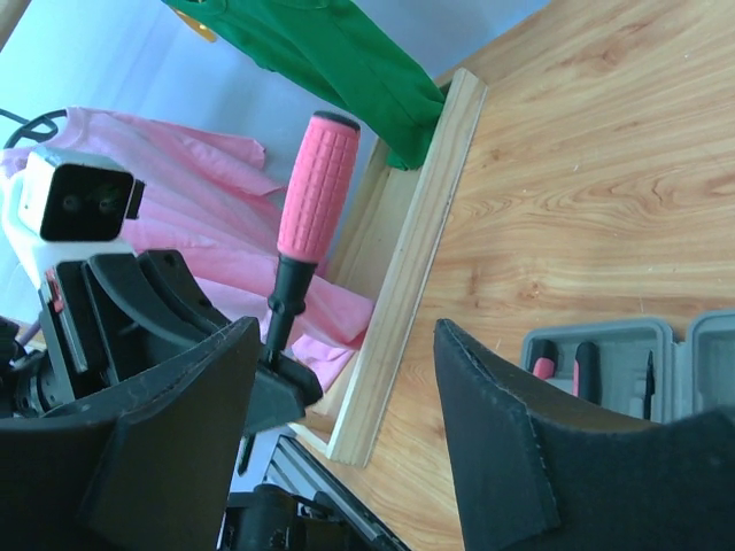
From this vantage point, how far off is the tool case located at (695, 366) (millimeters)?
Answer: approx. 271 mm
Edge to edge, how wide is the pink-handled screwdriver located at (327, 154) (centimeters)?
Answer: approx. 1.9 cm
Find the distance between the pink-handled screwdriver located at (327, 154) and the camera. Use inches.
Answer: approx. 6.3 in
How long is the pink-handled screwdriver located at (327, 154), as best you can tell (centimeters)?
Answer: approx. 10.4 cm
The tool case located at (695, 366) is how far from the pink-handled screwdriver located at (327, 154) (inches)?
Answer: approx. 10.3 in
